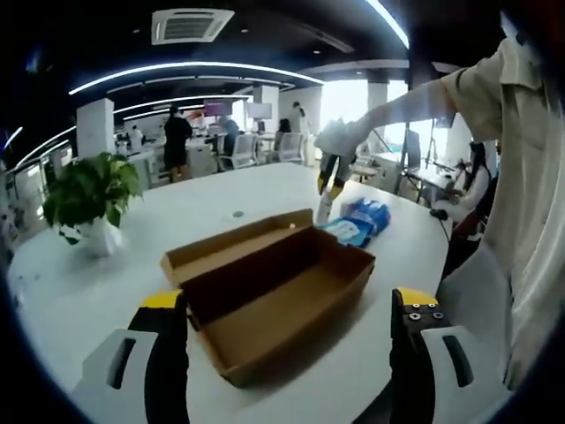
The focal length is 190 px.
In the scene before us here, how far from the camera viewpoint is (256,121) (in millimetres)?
3494

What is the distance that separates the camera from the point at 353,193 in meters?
0.822

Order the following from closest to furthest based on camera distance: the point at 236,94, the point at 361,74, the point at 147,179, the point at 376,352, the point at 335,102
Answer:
1. the point at 376,352
2. the point at 147,179
3. the point at 361,74
4. the point at 335,102
5. the point at 236,94

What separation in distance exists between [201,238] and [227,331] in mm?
301

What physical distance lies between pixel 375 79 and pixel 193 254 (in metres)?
5.606

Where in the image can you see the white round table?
(79, 291)

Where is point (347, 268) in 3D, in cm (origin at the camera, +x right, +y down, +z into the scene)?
(11.5, 11.6, 34.5)

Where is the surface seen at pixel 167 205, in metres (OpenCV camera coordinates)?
(-0.513, -0.021, 0.662)

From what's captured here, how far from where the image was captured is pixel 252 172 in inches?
43.16

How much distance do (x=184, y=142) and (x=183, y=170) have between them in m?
0.424

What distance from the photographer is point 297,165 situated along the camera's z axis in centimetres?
129.8

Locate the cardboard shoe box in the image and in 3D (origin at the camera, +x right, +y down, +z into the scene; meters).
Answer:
(282, 305), at (-0.012, 0.169, 0.302)

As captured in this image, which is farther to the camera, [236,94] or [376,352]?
[236,94]

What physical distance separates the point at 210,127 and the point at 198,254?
3.212 metres

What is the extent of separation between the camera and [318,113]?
5.226m

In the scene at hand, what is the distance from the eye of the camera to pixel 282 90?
5835 mm

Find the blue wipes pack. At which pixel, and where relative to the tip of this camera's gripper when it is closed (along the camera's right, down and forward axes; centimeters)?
[360,221], offset (20.8, -1.9, 38.8)

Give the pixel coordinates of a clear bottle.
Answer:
(324, 208)

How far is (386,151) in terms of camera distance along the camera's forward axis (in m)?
3.426

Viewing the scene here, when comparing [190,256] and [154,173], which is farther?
[154,173]

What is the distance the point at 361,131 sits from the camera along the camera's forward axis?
0.373 meters
